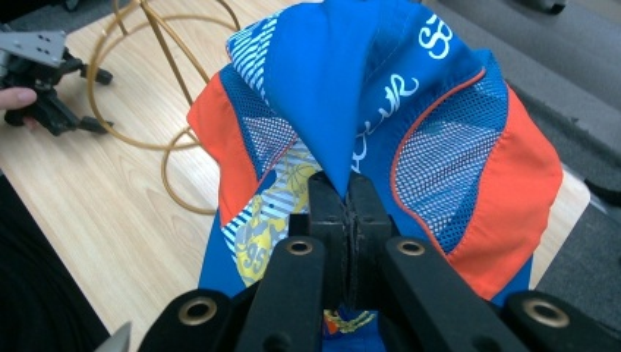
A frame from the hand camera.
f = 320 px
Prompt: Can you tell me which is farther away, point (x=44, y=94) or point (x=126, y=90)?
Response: My answer is point (x=126, y=90).

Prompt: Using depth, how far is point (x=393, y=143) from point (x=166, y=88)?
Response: Best guess: 47.9 cm.

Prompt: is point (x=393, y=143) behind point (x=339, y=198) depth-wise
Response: Yep.

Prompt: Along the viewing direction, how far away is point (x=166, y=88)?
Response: Around 51.3 cm.

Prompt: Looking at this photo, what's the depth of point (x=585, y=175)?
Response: 115.8 cm, roughly.

